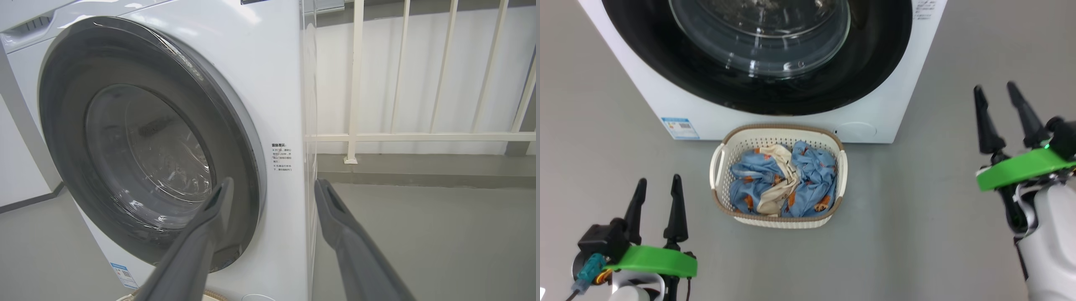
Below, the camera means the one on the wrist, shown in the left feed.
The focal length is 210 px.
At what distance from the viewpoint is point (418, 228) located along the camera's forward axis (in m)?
0.758

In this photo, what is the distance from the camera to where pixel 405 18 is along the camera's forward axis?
0.834m

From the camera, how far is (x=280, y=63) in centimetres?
26.1

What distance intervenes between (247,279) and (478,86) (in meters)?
1.212

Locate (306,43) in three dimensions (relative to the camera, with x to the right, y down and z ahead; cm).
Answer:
(5.1, -14.2, 26.7)

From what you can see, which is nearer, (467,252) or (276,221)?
(276,221)

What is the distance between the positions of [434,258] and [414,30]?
89.6cm

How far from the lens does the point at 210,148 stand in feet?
0.967

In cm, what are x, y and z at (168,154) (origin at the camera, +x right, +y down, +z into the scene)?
(-20.3, 0.6, 42.3)

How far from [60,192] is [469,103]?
2399 millimetres

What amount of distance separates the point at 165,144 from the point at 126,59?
7.07 inches

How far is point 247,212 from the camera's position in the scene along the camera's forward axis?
0.306m

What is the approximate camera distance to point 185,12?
26.5 cm

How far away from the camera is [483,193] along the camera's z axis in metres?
0.888

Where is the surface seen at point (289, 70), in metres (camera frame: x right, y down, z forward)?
(0.029, -0.104, 0.262)

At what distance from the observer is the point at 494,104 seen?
0.874m

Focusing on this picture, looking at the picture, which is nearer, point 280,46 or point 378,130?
point 280,46

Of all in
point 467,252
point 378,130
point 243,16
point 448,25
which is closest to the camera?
point 243,16

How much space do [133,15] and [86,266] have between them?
914 millimetres

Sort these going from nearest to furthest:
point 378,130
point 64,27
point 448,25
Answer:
point 64,27 < point 448,25 < point 378,130

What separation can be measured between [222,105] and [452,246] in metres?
0.875

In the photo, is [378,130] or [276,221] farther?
[378,130]

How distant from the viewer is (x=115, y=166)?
1.487 feet
